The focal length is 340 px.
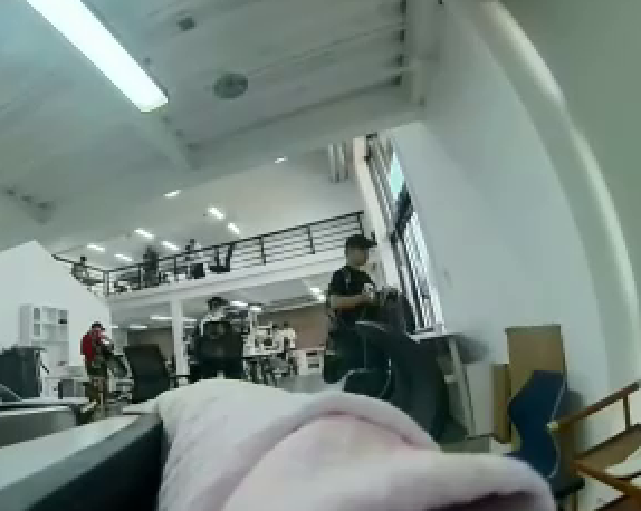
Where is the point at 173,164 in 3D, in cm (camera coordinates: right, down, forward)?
(-128.6, -84.9, 279.4)

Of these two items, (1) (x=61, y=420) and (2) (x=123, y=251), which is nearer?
(1) (x=61, y=420)

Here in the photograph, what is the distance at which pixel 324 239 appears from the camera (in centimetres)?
560.9

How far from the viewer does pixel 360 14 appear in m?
1.937

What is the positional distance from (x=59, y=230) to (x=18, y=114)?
1.661 meters

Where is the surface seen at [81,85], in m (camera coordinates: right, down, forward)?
(-1.448, -1.140, 1.648)

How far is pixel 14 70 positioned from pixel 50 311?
3.731 metres

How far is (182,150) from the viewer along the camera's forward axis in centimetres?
258.9

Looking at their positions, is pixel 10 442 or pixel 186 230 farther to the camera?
pixel 186 230

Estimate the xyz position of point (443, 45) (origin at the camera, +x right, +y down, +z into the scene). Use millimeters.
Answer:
(828, -1236, 1983)

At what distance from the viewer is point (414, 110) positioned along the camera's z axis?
2703mm

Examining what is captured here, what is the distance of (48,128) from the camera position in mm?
1841

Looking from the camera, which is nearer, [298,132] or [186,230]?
[298,132]

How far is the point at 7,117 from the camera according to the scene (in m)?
1.564

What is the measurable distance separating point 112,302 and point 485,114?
490.7 centimetres

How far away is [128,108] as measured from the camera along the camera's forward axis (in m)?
1.928

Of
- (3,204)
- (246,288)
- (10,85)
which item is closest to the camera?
(10,85)

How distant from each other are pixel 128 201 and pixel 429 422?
10.327 ft

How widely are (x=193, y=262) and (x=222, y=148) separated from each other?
2429mm

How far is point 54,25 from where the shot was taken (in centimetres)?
96.1

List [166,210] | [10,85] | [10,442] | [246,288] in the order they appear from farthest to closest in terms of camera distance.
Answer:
[246,288] > [166,210] > [10,85] > [10,442]

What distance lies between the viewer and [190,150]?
2755 millimetres

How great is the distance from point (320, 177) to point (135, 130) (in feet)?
12.473
